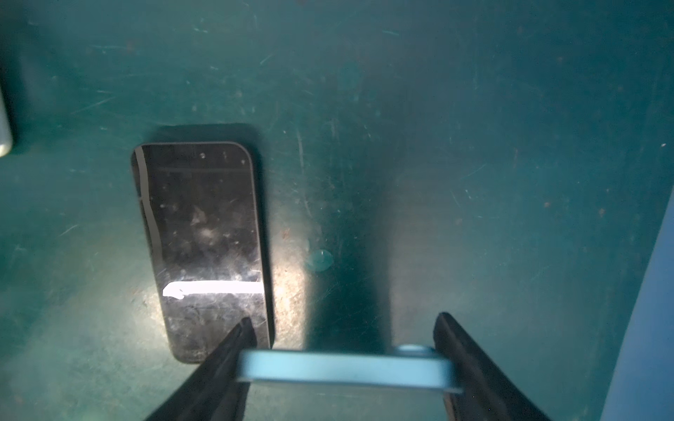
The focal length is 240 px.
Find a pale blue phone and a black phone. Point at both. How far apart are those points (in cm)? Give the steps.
Pale blue phone: at (347, 370), depth ~ 6.7 cm
Black phone: at (204, 247), depth ~ 15.2 cm
Difference across the image ~ 9.0 cm
Depth difference = 15.2 - 6.7 = 8.5 cm
Total distance = sqrt(difference across the image**2 + depth difference**2) = sqrt(9.0**2 + 8.5**2) = 12.4 cm
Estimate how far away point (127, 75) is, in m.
0.136
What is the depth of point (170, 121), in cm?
14.2
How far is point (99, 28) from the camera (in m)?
0.131
